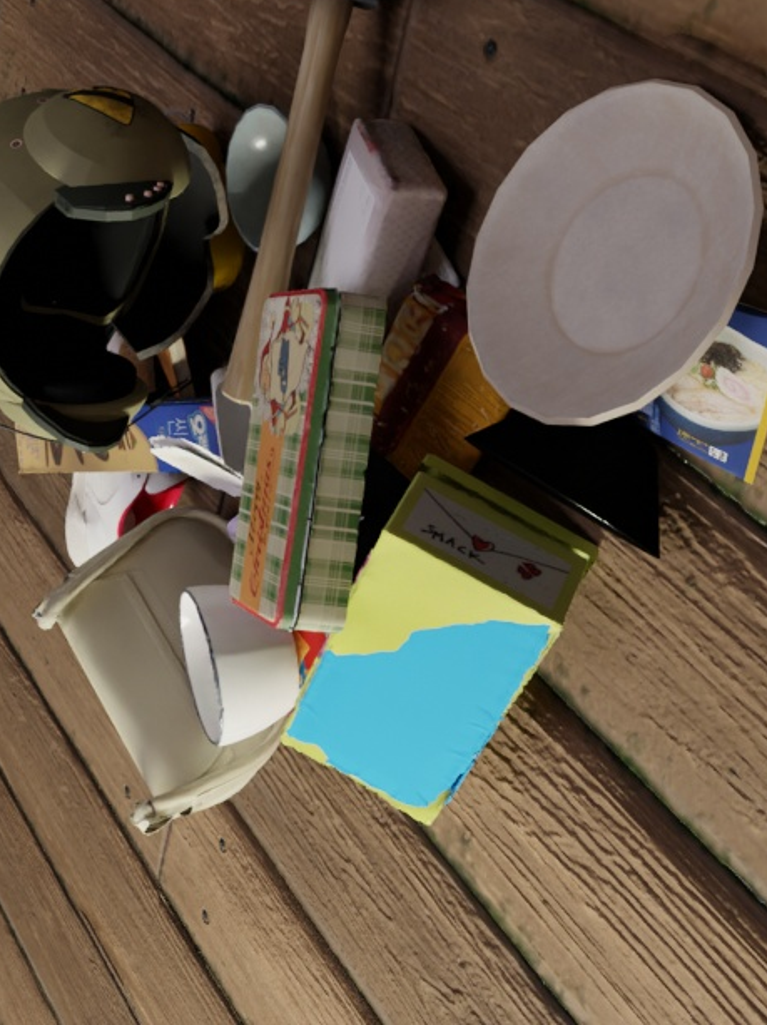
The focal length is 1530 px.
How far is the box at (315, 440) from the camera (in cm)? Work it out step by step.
Opposite edges: (331, 289), (287, 631)
True size: about 21.1 cm
Size in the image = sqrt((331 - 287)^2 + (631 - 289)^2) = 345 px
Distance = focal length * true size / size in the image = 1530 * 21.1 / 345 = 93.6 cm
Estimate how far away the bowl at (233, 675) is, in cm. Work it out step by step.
Opposite edges: (220, 585), (220, 746)
True size: about 11.7 cm
Size in the image = 746 - 585 = 161 px
Distance = focal length * true size / size in the image = 1530 * 11.7 / 161 = 111.2 cm
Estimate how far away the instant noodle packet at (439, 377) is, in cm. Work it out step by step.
Opposite edges: (430, 277), (408, 479)
True size: about 12.8 cm
Size in the image = sqrt((430 - 408)^2 + (479 - 277)^2) = 203 px
Distance = focal length * true size / size in the image = 1530 * 12.8 / 203 = 96.5 cm
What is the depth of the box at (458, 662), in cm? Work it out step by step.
Opposite edges: (519, 501), (357, 784)
True size: about 20.2 cm
Size in the image = sqrt((519 - 357)^2 + (784 - 501)^2) = 326 px
Distance = focal length * true size / size in the image = 1530 * 20.2 / 326 = 94.8 cm
